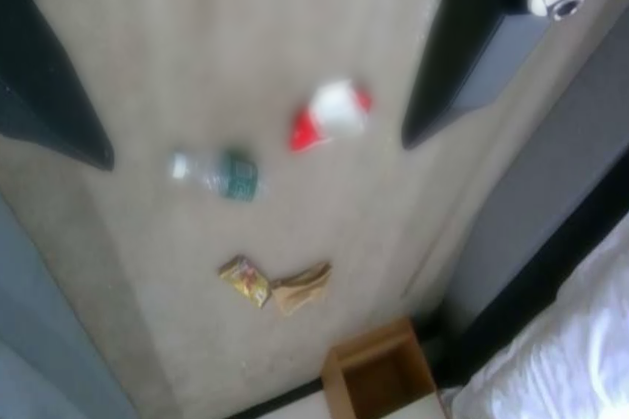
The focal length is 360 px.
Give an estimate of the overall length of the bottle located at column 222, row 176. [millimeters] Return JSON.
{"answer_mm": 176}
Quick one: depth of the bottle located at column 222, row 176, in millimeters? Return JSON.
{"answer_mm": 642}
